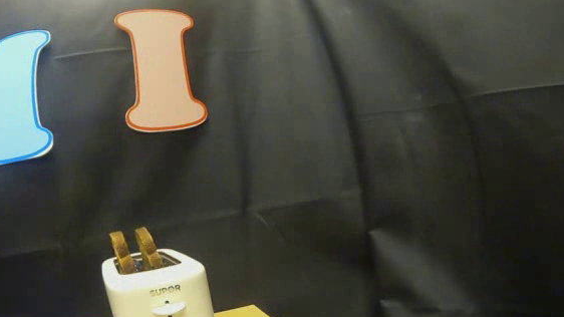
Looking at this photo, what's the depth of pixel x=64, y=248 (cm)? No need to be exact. Roughly 40cm
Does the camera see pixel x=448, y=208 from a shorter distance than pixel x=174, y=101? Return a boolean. True
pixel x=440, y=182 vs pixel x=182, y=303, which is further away Pixel x=440, y=182
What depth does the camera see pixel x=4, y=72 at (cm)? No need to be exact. Roughly 40cm
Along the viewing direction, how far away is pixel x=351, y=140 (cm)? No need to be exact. Roughly 60cm
